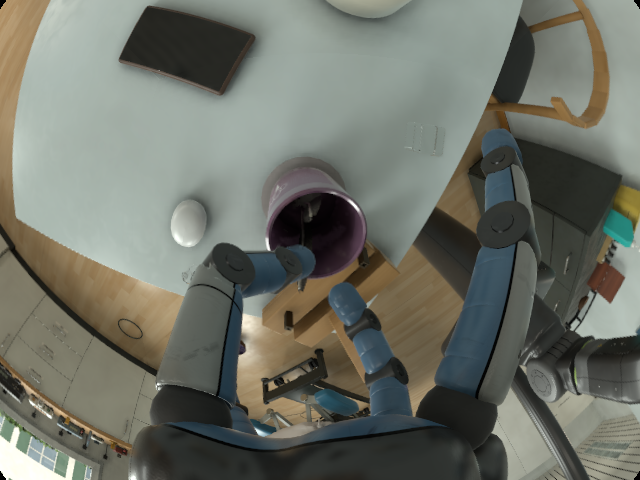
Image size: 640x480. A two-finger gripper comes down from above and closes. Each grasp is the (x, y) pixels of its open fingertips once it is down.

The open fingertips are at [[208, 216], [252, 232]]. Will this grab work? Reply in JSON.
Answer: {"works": false, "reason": "finger_hits_object"}

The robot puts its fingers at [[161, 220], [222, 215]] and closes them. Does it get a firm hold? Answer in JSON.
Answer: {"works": true}

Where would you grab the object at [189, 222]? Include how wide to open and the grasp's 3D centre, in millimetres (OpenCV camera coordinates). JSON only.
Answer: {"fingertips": [[168, 213], [214, 227]], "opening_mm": 64, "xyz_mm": [-158, -24, 263]}

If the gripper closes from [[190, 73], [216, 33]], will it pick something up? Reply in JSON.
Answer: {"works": false, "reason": "too_narrow"}

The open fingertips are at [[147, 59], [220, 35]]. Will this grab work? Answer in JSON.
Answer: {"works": false, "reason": "too_narrow"}

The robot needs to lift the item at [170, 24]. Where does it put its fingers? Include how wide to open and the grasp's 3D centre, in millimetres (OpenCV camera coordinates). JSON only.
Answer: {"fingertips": [[164, 81], [202, 13]], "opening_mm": 90, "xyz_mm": [-150, -211, 167]}

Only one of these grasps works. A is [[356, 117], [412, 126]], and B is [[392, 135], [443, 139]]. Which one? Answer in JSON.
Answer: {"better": "B", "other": "finger_hits_object"}

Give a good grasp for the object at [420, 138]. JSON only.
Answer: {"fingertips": [[413, 110], [418, 164]]}

